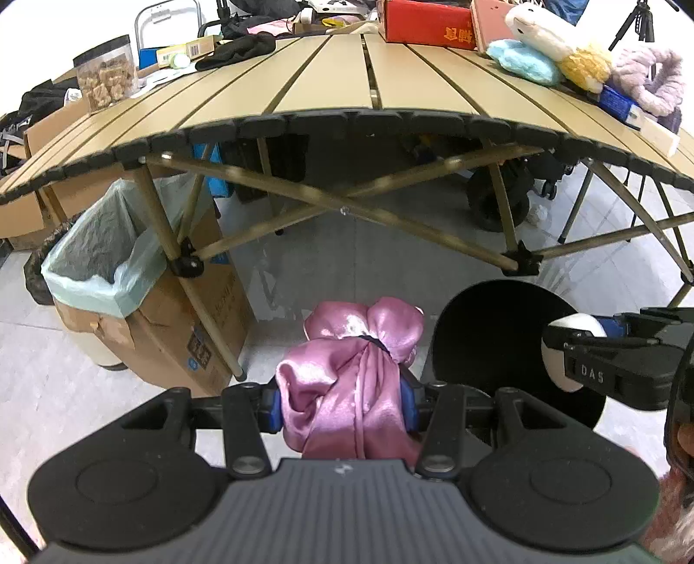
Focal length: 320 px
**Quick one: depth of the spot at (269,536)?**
approximately 4.0 centimeters

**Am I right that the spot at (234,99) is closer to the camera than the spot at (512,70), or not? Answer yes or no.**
yes

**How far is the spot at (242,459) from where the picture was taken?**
approximately 6.1 centimeters

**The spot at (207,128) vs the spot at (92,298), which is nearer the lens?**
the spot at (207,128)

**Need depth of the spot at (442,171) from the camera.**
approximately 26.5 centimeters

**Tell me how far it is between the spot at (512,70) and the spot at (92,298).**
approximately 53.5 centimeters

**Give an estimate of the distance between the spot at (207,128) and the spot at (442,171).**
approximately 19.8 centimeters

